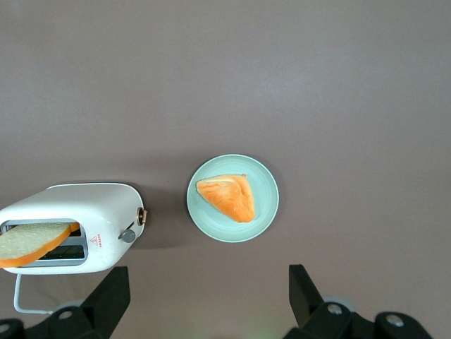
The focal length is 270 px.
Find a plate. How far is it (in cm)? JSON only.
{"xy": [216, 225], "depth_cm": 61.8}
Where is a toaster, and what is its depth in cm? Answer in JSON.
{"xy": [108, 211], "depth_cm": 47.3}
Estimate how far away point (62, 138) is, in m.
0.59
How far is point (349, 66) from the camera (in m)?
0.56
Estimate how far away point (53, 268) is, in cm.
47.3
